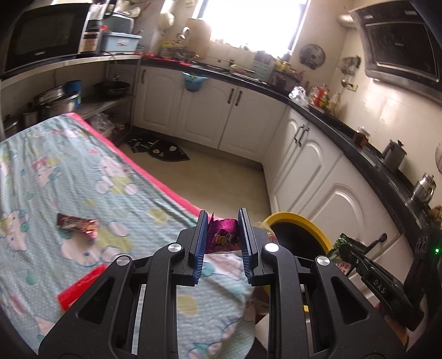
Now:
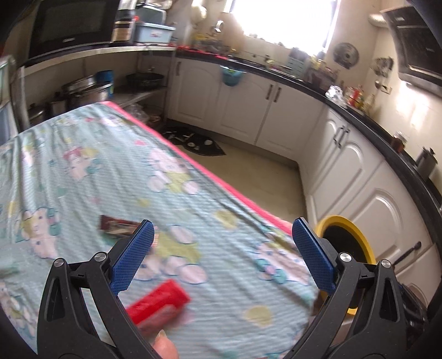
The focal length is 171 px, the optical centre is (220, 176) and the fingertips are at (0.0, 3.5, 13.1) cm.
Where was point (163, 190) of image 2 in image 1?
[107, 192]
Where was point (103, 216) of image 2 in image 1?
[59, 214]
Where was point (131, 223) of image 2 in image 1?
[79, 219]
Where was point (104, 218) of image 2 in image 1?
[59, 215]
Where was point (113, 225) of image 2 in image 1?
[66, 221]
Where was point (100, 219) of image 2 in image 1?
[57, 217]
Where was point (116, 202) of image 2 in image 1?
[70, 202]
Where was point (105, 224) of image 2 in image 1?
[61, 221]
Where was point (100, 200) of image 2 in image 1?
[58, 202]
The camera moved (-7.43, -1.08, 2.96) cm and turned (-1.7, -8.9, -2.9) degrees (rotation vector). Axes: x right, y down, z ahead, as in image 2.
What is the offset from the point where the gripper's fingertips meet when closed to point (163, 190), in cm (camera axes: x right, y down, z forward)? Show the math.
Same point in image 1: (107, 192)
Lens distortion: too large to triangulate
Depth by eye ≈ 26.0 cm
Right of the camera ≈ -9.2 cm
Down from the camera ≈ 2.3 cm
Offset = (right, down, depth) − fingertips = (-9.2, 2.3, 26.0) − (0.0, 3.5, 13.1) = (-9.2, -1.2, 12.9) cm
Between the fingers? no
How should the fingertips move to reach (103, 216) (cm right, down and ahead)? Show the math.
Same point in image 1: (59, 214)
Lens distortion: too large to triangulate
Depth by eye ≈ 18.5 cm
Right of the camera ≈ -15.7 cm
Down from the camera ≈ 5.5 cm
Offset = (right, down, depth) − fingertips = (-15.7, 5.5, 18.5) − (0.0, 3.5, 13.1) = (-15.7, 2.0, 5.4) cm
Between the fingers? no
